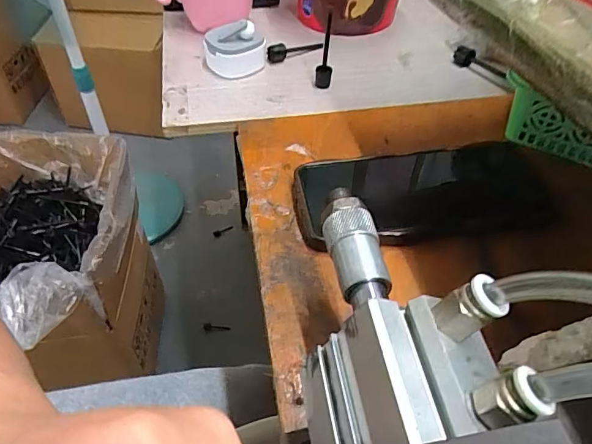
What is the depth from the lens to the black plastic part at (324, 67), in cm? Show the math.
Edges: (330, 11), (320, 89)
Real size across the view: about 7.0 cm
Size in pixels = sqrt((330 - 320)^2 + (89 - 11)^2) = 79 px
Focal length: about 450 px
Distance from the camera = focal length * real size / size in pixels = 450 * 7.0 / 79 = 39.9 cm
